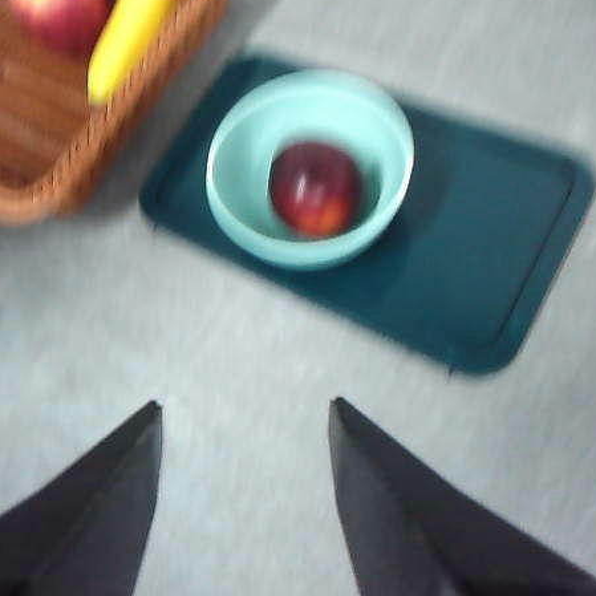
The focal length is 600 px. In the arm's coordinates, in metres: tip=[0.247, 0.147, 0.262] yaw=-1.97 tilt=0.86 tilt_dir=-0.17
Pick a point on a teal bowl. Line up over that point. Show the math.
Teal bowl: pixel (240, 210)
Going straight down, the gripper lands at: (348, 514)
Error right in the image ≈ -0.050 m
Error up in the image ≈ 0.176 m
Image right, in the arm's axes = (cos(yaw), sin(yaw)) = (cos(-1.97), sin(-1.97)) = (-0.389, -0.921)
Image up, in the arm's axes = (-sin(yaw), cos(yaw)) = (0.921, -0.389)
Move = error right * image right + error up * image up = -0.050 * (-0.389, -0.921) + 0.176 * (0.921, -0.389) = (0.182, -0.022) m
New position = tip + move = (0.247, 0.147) + (0.182, -0.022) = (0.429, 0.125) m
Length of the move = sqrt(0.182^2 + (-0.022)^2) = 0.183 m
Lined up to begin with (within 0.02 m)? 0.183 >= 0.02, so no
